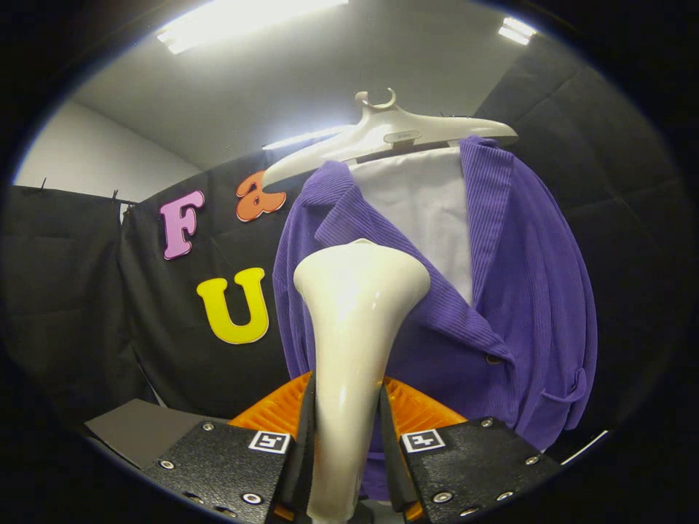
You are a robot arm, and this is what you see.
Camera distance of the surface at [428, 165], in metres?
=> ~0.238 m
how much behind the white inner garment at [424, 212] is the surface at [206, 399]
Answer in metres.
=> ~0.466 m
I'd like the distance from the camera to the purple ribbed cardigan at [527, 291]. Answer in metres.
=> ~0.190 m
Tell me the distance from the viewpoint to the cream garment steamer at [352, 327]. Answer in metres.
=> ~0.122 m
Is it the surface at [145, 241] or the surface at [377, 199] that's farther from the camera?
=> the surface at [145, 241]
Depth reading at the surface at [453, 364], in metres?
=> ~0.191 m
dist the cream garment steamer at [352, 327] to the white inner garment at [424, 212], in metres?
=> ~0.169 m
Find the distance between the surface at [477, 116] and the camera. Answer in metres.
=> ~0.858 m
